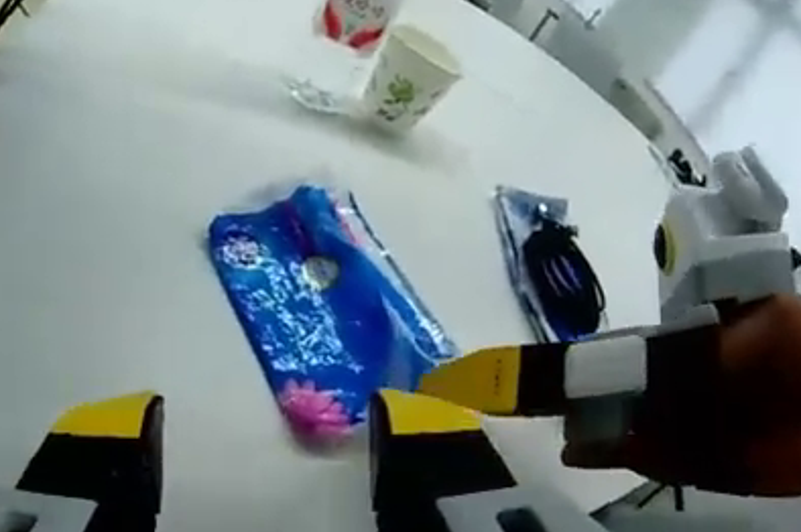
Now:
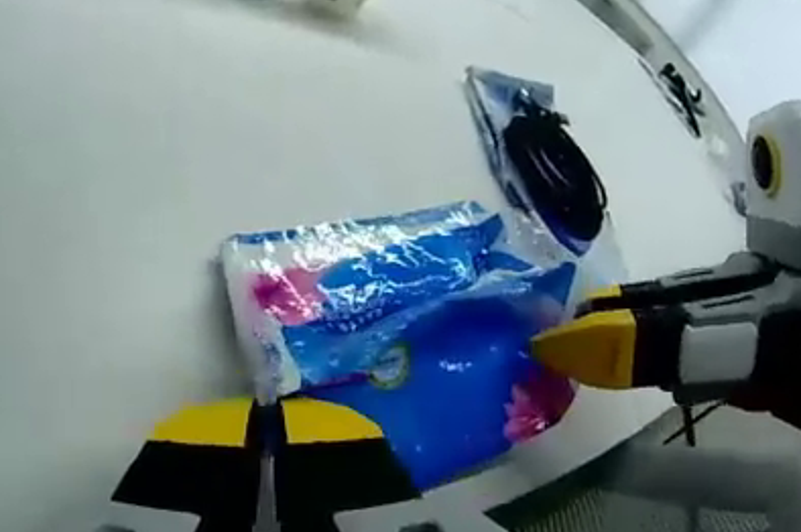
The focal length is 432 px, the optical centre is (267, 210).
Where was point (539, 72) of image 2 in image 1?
[557, 187]
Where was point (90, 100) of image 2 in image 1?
[198, 208]
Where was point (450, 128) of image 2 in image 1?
[480, 244]
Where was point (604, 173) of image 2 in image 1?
[606, 275]
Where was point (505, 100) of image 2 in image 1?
[526, 216]
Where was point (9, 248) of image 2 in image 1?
[139, 337]
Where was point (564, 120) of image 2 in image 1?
[574, 232]
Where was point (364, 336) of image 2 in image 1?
hidden
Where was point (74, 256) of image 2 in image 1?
[196, 348]
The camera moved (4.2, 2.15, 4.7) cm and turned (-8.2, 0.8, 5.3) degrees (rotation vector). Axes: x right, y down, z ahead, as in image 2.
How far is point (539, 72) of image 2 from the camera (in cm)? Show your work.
Same point in image 1: (557, 187)
Lens distortion: too large to triangulate
Depth by eye ≈ 41.5 cm
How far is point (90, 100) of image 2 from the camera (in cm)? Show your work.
Same point in image 1: (198, 208)
Lens distortion: too large to triangulate
Depth by eye ≈ 19.3 cm
